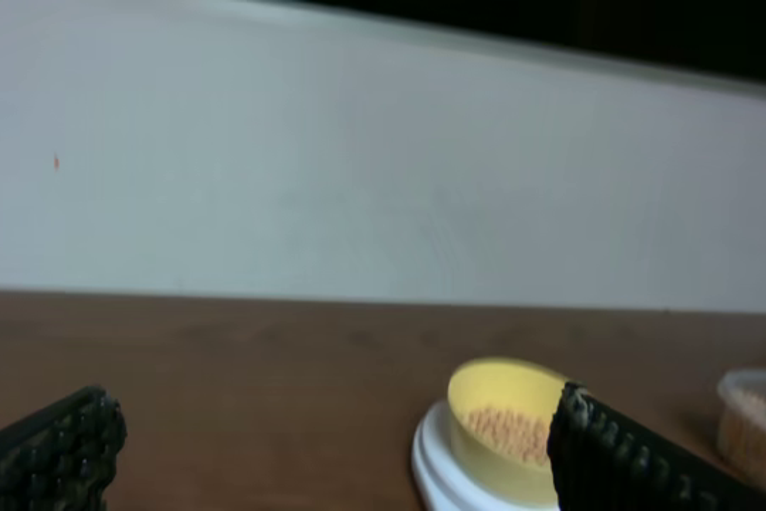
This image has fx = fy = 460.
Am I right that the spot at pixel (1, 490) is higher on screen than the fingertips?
No.
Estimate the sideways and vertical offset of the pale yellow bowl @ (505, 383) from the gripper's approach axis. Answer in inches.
Right: 5.5 inches; down: 7.8 inches.
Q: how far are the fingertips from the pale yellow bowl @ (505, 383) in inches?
About 13.3 inches.
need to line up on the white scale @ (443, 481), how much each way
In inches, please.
Right: 2.9 inches; down: 8.4 inches.
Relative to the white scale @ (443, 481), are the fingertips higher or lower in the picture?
Higher.
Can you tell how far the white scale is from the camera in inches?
About 12.8 inches.
